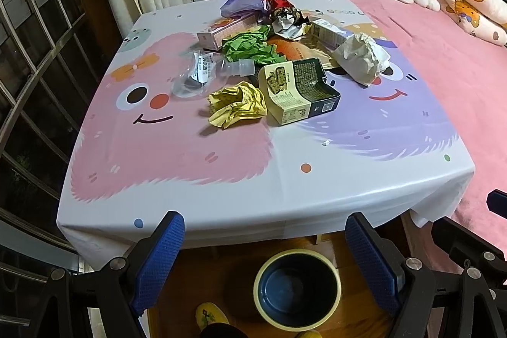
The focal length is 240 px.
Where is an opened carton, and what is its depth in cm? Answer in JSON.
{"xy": [300, 90], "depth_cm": 31.4}
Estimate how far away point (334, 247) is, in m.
0.83
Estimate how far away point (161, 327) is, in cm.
65.1
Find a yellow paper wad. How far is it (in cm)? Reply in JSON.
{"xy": [237, 105], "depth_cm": 29.0}
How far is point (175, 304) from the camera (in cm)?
70.5
